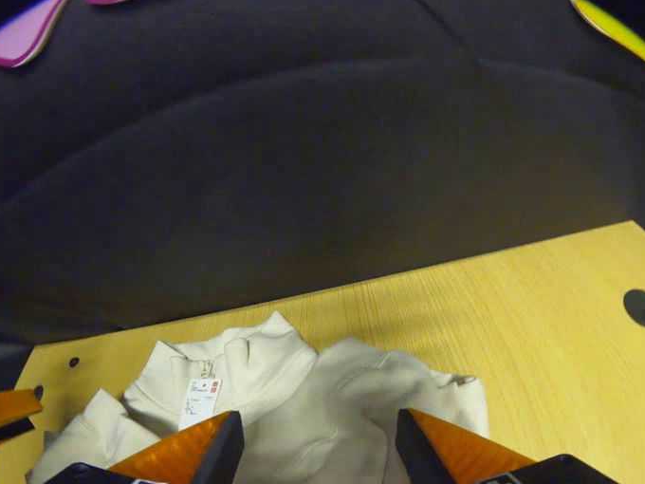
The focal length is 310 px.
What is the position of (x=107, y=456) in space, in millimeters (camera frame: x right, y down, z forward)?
(-204, 217, 159)

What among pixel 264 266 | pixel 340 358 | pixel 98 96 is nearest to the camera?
pixel 98 96

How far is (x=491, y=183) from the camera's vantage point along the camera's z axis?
0.710ft

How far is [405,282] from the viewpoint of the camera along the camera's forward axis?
293mm

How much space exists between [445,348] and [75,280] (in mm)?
353

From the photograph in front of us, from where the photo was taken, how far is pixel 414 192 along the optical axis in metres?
0.217

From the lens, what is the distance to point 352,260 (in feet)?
0.896

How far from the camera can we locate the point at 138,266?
9.14 inches

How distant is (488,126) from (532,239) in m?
0.187

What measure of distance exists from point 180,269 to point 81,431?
24.3cm

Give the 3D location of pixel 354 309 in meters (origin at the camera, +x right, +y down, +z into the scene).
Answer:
(0.030, 0.072, 0.278)

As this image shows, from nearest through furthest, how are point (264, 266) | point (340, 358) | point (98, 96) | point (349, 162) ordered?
point (98, 96), point (349, 162), point (340, 358), point (264, 266)

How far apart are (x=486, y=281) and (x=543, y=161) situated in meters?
0.143

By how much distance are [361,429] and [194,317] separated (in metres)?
0.237

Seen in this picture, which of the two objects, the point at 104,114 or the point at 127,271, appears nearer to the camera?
the point at 104,114

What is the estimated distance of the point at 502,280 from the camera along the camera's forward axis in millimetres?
262

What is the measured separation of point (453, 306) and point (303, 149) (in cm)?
19.8

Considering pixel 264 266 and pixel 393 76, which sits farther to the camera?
pixel 264 266

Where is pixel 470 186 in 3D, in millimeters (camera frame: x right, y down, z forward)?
(116, -53, 217)

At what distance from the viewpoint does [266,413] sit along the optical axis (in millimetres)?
192

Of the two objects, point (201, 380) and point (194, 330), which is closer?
point (201, 380)

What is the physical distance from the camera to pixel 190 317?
31.6 cm

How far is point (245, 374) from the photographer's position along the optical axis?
0.745 ft
